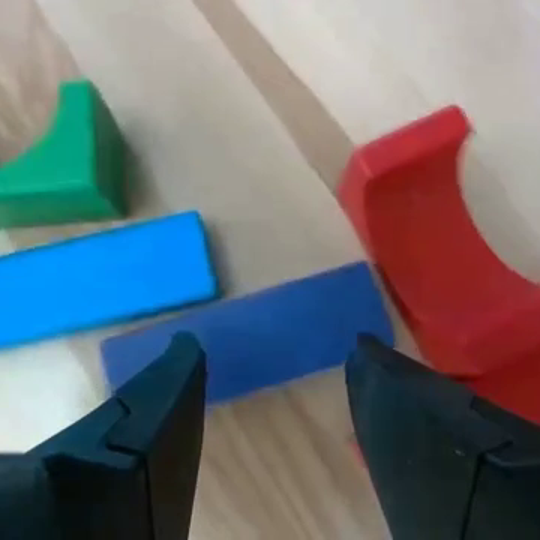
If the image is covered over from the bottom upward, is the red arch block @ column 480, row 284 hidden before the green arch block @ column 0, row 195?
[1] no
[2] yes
2

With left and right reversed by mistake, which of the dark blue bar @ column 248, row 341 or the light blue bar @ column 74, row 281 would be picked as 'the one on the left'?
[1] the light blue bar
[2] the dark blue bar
2

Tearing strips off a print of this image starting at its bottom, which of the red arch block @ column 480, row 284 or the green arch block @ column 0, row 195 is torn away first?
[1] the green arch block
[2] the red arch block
2

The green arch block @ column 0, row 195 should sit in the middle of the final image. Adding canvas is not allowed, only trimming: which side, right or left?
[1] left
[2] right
2

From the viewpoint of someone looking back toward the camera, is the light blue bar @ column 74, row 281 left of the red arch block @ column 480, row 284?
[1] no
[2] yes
1

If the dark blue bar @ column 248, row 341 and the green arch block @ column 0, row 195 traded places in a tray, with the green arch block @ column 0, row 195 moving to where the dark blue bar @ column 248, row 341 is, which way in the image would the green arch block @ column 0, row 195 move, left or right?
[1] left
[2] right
2

